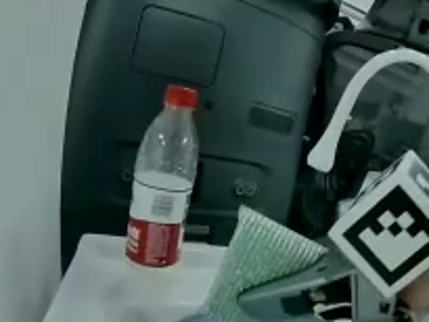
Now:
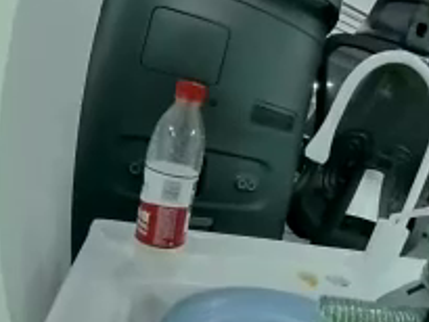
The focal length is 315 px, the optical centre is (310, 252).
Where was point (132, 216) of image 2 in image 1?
[123, 231]
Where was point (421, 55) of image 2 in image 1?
[425, 53]
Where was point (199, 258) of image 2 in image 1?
[195, 273]
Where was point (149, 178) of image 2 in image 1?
[138, 193]
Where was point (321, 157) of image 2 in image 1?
[324, 161]
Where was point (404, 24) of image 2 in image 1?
[406, 20]
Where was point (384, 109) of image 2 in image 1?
[386, 109]
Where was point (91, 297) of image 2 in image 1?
out of view
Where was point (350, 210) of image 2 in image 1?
hidden
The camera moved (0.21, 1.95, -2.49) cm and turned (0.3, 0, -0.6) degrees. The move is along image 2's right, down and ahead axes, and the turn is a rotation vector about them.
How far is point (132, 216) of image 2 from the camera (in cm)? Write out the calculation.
Match in image 1: (123, 231)
Lens distortion: too large to triangulate
Depth by eye ~ 61.0 cm
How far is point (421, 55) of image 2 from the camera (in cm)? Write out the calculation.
Match in image 1: (425, 53)
Lens distortion: too large to triangulate
Depth by eye ~ 79.4 cm
